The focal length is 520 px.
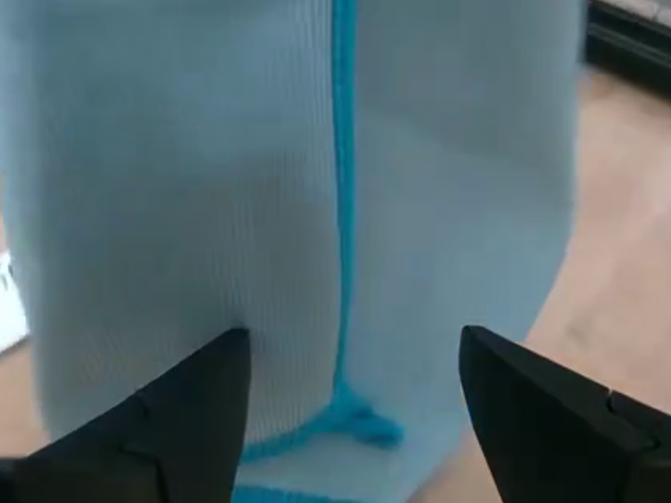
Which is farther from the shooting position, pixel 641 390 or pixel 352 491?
pixel 641 390

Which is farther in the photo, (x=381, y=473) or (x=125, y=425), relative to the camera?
(x=381, y=473)

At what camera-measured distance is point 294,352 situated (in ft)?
0.407

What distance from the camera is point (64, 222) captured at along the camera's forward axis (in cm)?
11.0

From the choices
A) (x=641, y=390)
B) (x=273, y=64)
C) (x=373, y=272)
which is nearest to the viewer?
(x=273, y=64)

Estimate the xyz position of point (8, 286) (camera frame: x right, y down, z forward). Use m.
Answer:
(-0.115, 0.012, 0.175)

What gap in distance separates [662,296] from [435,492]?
0.136 m

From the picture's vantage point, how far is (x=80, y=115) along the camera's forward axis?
0.341ft

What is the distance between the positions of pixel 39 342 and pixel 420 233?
104mm

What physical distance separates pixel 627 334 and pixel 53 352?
0.644ft

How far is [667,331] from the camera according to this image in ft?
0.671

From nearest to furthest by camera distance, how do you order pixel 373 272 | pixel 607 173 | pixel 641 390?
pixel 373 272
pixel 641 390
pixel 607 173

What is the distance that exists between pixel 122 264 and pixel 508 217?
0.112 m

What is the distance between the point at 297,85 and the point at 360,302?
2.50 inches

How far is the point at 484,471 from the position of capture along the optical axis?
0.155 meters

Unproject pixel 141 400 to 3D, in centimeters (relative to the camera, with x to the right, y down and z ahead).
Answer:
(-2.7, 2.1, 7.1)

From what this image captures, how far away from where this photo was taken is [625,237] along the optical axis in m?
0.241

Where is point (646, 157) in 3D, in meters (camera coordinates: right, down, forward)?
(0.170, -0.051, 0.290)

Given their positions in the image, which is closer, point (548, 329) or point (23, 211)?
point (23, 211)

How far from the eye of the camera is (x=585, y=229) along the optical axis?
24.1 centimetres

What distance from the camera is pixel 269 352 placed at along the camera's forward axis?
0.401ft

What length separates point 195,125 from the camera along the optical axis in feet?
0.350

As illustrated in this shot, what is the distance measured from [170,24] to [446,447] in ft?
0.453
